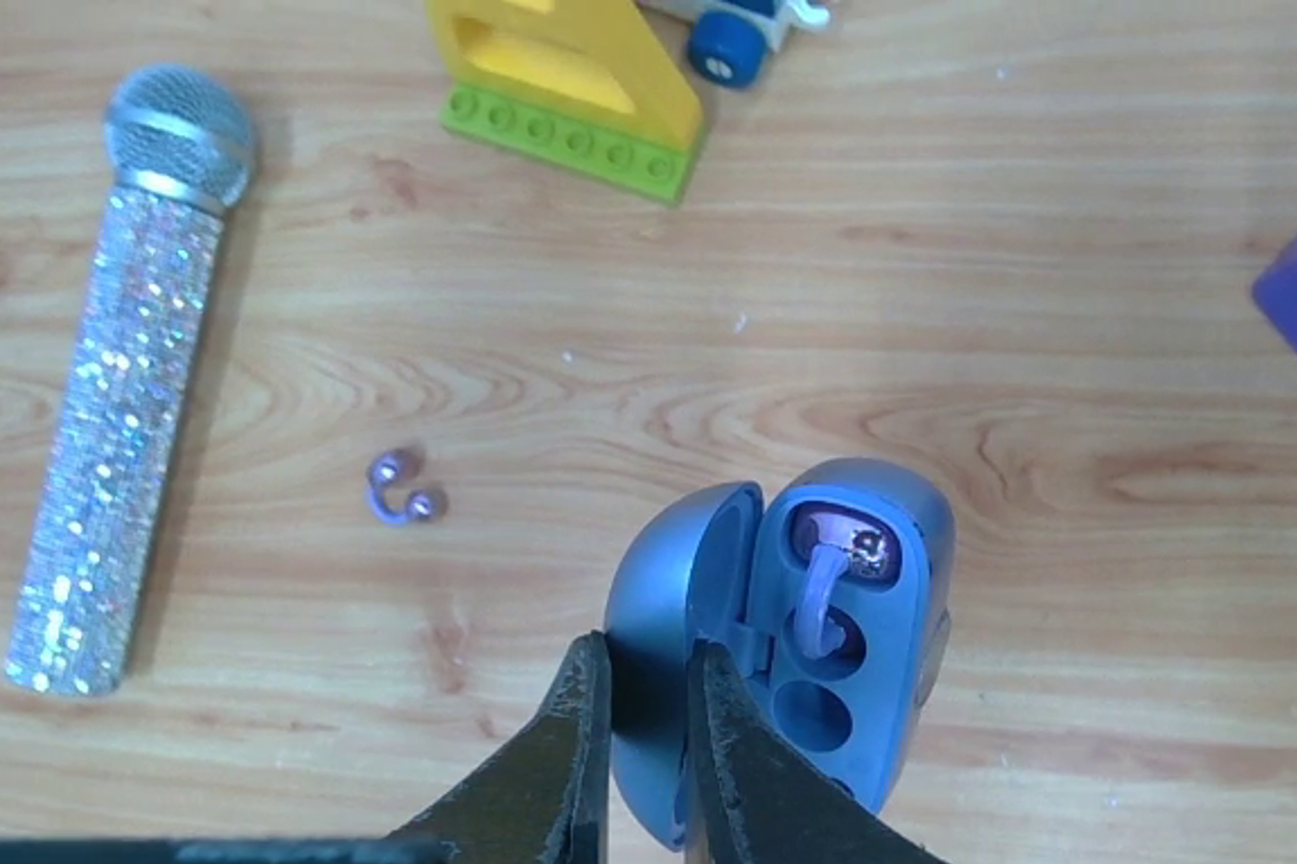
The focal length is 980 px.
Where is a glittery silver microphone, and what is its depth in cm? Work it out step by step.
Pixel: (177, 118)
Opposite edges: (76, 696), (192, 70)
Apparent size = sqrt((192 - 76)**2 + (696 - 70)**2) = 637 px
Actual size ~ 23.1 cm
Depth = focal length * actual size / apparent size = 980 * 23.1 / 637 = 35.5 cm
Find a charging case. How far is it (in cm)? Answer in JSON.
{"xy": [707, 585], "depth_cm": 13.4}
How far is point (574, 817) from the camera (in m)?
0.083
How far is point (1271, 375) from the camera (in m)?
0.322
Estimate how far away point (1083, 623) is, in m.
0.328
